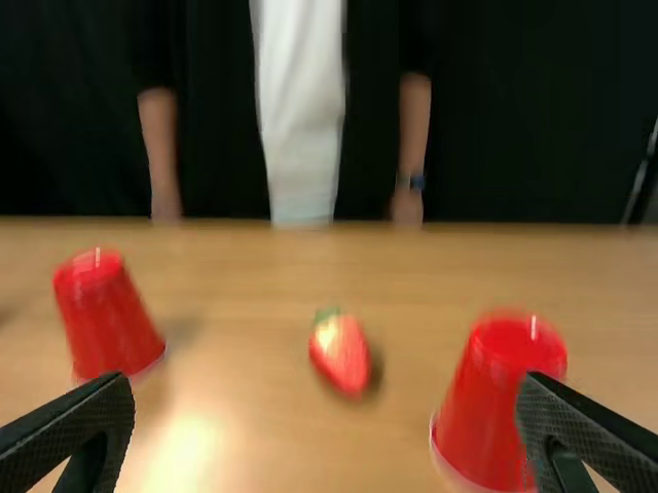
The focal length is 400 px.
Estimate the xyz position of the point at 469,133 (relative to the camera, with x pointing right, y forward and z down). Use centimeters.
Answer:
(31.4, 84.9, -24.7)

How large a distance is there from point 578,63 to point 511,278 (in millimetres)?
546

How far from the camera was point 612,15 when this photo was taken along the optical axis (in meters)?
0.752

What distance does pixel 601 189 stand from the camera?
919 mm

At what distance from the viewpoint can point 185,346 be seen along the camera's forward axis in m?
0.446

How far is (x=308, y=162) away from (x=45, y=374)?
18.70 inches

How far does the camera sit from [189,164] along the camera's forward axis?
2.355 feet

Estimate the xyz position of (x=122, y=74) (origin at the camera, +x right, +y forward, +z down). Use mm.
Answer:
(-384, 761, -336)

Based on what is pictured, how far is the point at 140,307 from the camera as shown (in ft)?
1.335

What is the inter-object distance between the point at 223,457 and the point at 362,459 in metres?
0.114

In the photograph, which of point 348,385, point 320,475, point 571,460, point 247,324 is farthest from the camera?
point 247,324

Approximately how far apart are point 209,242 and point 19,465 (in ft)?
2.012

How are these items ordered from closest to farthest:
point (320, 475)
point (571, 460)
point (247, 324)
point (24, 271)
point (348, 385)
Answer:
point (571, 460) < point (320, 475) < point (348, 385) < point (247, 324) < point (24, 271)

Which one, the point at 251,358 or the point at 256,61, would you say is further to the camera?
the point at 256,61

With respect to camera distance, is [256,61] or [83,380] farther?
[256,61]

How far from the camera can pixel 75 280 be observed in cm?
36.0

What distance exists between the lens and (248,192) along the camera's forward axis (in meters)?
0.728

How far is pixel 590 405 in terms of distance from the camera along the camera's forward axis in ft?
0.237

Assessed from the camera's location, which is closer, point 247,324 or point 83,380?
point 83,380

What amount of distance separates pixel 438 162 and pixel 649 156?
1.692 feet

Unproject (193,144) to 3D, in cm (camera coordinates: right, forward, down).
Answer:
(-22.4, 69.4, -18.2)

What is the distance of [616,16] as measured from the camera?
0.753m

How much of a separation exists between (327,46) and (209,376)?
1.622 feet
